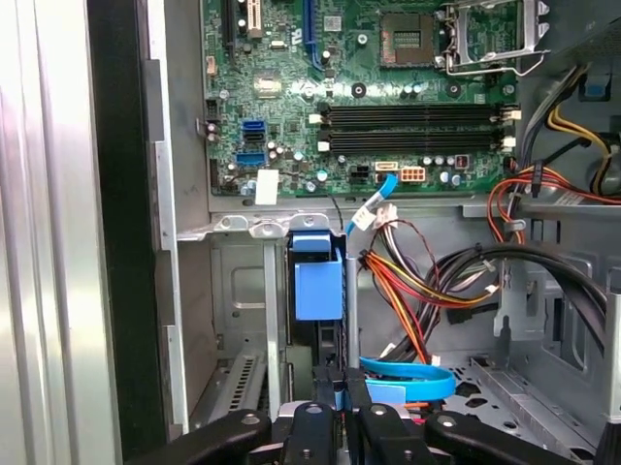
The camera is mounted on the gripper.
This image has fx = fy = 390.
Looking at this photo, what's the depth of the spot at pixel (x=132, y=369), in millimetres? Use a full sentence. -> The spot at pixel (x=132, y=369) lies at roughly 156 mm from the camera.
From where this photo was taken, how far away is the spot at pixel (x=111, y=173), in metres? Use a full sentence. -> The camera is separated from the spot at pixel (x=111, y=173) by 0.148 m.
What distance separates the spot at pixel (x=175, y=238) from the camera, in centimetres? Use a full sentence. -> From the viewpoint of this photo, the spot at pixel (x=175, y=238) is 15.7 cm away.
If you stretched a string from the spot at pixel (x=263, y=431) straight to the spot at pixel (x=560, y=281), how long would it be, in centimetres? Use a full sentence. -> As the crow flies, the spot at pixel (x=263, y=431) to the spot at pixel (x=560, y=281) is 21.2 cm.
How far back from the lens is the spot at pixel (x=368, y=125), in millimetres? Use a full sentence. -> The spot at pixel (x=368, y=125) lies at roughly 294 mm from the camera.
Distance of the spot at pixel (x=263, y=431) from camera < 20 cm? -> Yep.
